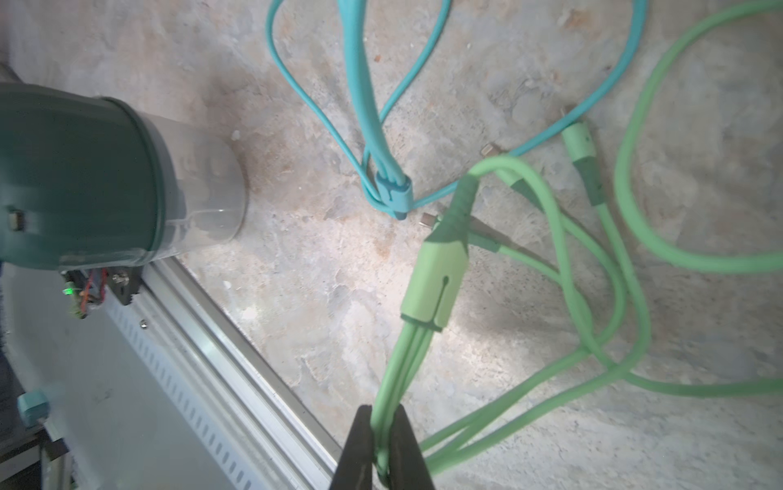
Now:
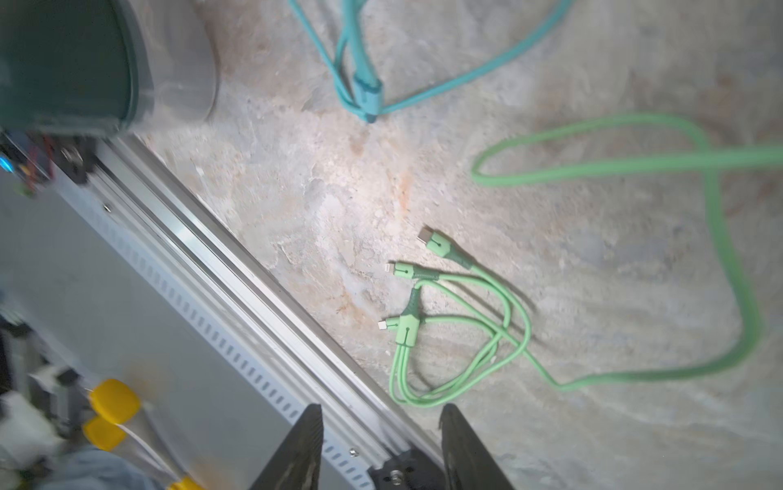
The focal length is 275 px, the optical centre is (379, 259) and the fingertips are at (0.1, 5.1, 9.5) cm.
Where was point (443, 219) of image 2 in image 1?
[495, 325]
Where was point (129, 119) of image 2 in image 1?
[155, 248]
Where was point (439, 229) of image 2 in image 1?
[492, 337]
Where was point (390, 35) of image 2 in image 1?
[409, 139]
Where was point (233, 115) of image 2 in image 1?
[259, 230]
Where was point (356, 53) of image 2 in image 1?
[378, 155]
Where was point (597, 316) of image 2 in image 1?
out of view
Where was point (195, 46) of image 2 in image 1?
[230, 175]
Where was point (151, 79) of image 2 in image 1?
[184, 207]
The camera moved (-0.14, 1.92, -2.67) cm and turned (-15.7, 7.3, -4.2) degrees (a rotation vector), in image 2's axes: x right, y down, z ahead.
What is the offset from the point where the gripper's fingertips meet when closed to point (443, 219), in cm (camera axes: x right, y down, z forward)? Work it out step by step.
In image 1: (495, 325)
Lens distortion: small, but non-square pixels can throw off triangulation
Depth by eye ≈ 18.2 cm
Right of the camera ≈ 4.2 cm
Down from the camera ≈ -2.5 cm
Offset = (right, down, depth) - fingertips = (4.2, -2.5, 18.2) - (0.1, 5.1, 9.5) = (4.1, -7.6, 8.7) cm
Would the fingertips close on that exact spot? no
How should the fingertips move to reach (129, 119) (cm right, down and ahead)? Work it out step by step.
In image 1: (155, 248)
Lens distortion: small
Corrected for the turn = (155, 248) rotated by (15.7, -7.3, 4.2) degrees = (76, 141)
Parallax in x = 76 - 129 = -53 px
Pixels from centre = 76 - 379 = -303 px
Depth = (focal length × move right - pixels from centre × move ahead) / parallax = (275 × (-0.14) - (-303) × (-2.67)) / (-53) = (-38.5 - 809.01) / (-53) = -847.51 / (-53) = 16.0 cm
Right of the camera ≈ -14.5 cm
Down from the camera ≈ -7.7 cm
Offset = (right, down, depth) - fingertips = (-14.5, -7.7, 16.0) - (0.1, 5.1, 9.5) = (-14.6, -12.8, 6.5) cm
Would the fingertips close on that exact spot? no
